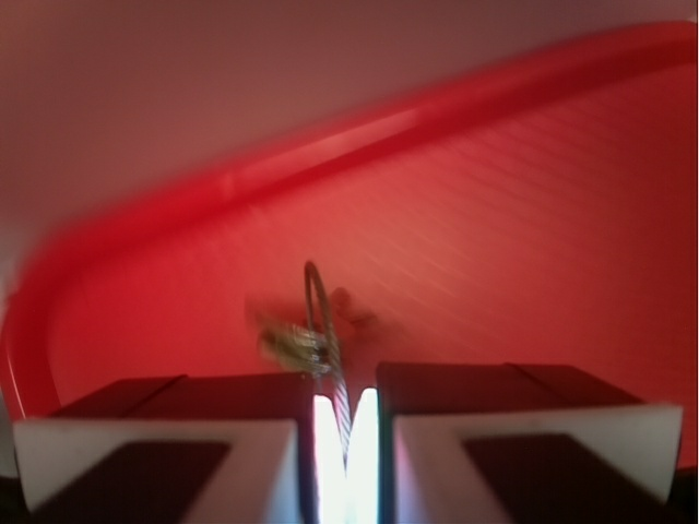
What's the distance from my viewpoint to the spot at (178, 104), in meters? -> 0.159 meters
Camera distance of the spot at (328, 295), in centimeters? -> 16.1 centimeters
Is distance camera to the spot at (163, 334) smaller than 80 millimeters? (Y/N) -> N
